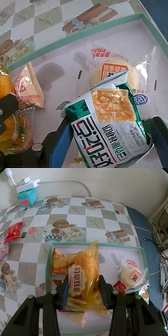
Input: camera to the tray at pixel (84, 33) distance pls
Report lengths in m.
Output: 0.213 meters
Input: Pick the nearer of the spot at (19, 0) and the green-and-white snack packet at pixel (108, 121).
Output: The green-and-white snack packet at pixel (108, 121)
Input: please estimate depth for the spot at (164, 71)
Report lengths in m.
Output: 0.183 meters
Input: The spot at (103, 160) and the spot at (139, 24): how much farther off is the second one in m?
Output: 0.116 meters
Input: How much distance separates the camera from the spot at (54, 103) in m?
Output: 0.212 meters
